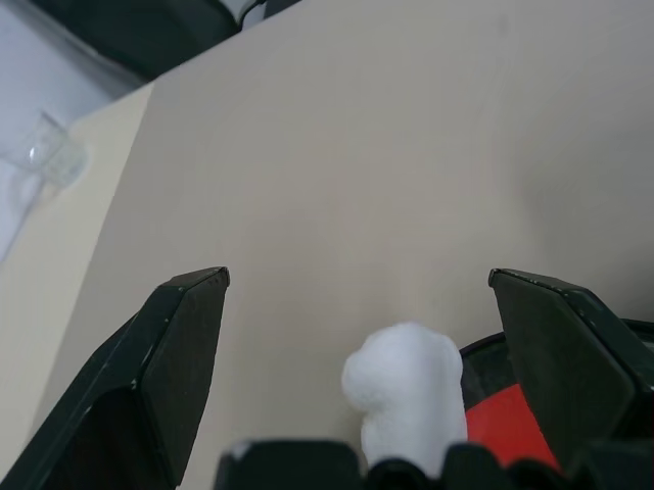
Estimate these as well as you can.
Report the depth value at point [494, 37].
12.0 inches

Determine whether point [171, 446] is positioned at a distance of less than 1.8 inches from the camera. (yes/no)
no

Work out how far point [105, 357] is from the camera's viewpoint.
2.4 inches

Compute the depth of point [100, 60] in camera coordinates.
29.5 inches

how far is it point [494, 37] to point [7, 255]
23.8 inches

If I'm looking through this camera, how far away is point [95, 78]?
29.3 inches

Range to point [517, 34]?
11.6 inches

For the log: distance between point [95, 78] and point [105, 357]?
33.8 inches

